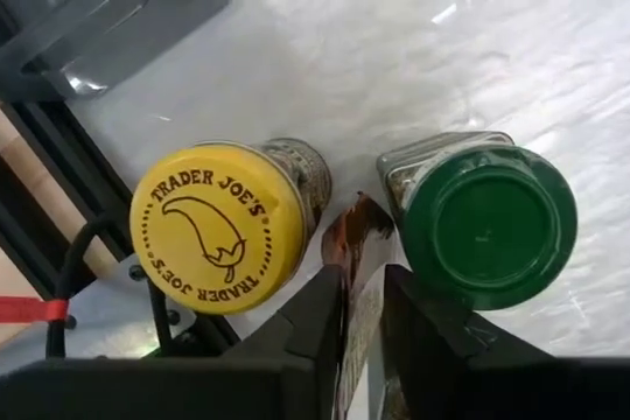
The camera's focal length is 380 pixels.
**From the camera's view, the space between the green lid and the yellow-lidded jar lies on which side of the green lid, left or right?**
left

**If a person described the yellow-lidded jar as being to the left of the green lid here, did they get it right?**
yes

